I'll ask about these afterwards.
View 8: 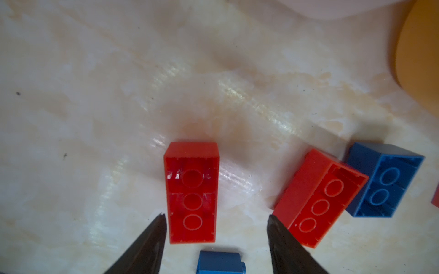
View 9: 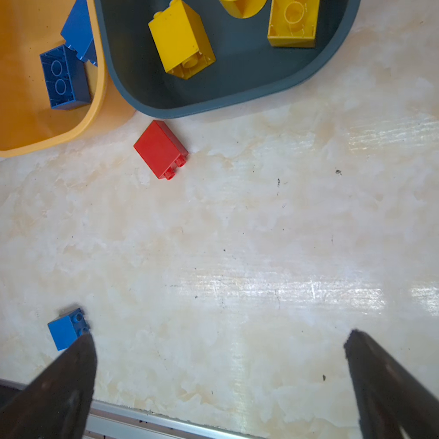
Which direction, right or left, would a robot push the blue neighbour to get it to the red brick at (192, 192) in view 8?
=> left
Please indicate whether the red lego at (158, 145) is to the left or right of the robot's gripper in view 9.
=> left
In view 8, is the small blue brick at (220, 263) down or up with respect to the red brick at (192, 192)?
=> down
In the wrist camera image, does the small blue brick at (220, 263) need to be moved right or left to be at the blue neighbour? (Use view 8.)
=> right
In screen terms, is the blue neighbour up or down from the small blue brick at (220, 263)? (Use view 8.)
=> up
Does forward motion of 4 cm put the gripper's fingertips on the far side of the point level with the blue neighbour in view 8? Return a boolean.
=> True
